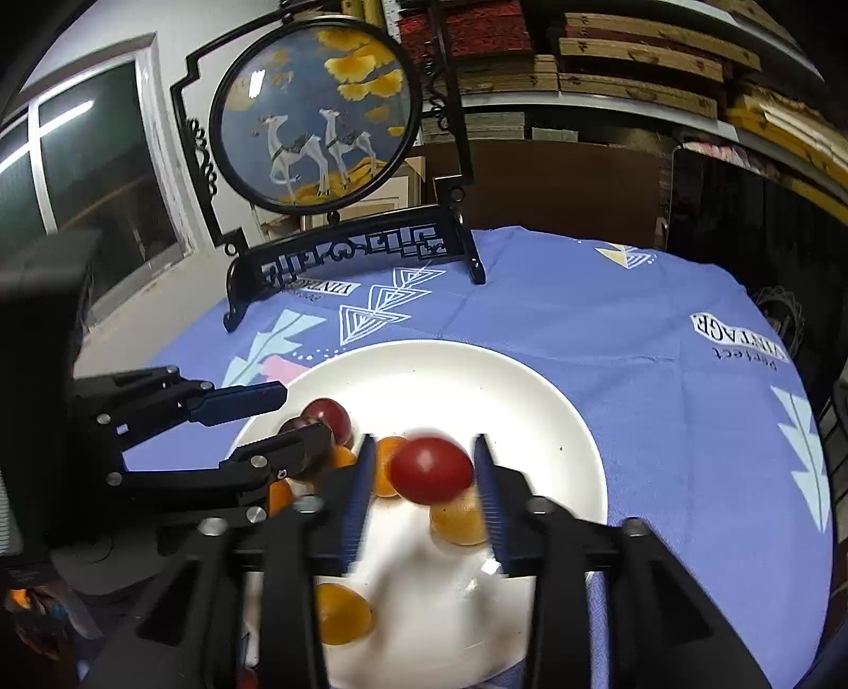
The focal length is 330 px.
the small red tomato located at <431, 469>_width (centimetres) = 2.5
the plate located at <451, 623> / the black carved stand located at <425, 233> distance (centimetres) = 45.5
